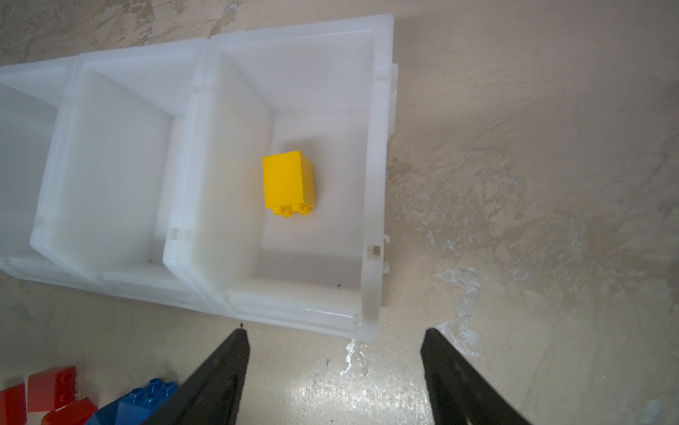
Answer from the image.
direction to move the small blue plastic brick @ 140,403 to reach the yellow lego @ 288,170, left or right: right
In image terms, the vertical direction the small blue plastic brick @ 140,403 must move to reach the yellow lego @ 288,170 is up.
